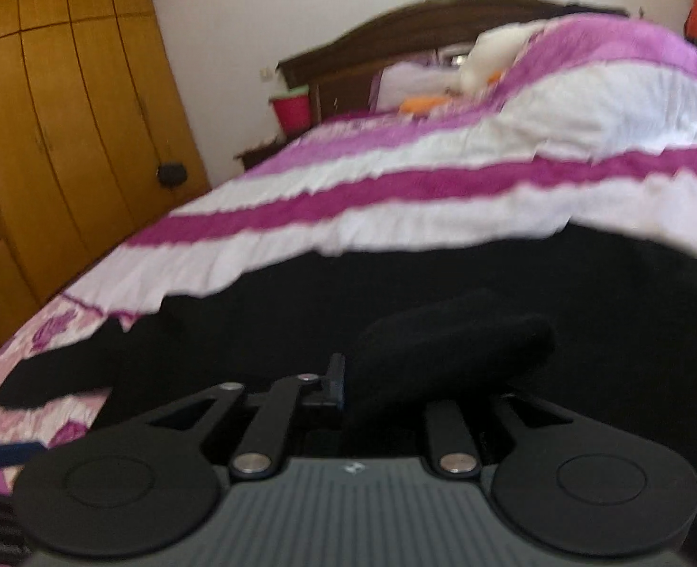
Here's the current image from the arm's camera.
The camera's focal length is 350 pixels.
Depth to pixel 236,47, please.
approximately 76.1 inches

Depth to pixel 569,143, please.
approximately 18.7 inches

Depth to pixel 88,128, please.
approximately 61.5 inches

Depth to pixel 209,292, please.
approximately 15.3 inches

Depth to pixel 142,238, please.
approximately 30.9 inches

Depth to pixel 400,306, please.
approximately 10.2 inches

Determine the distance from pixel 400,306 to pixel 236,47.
approximately 97.1 inches

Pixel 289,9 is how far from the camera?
approximately 67.1 inches

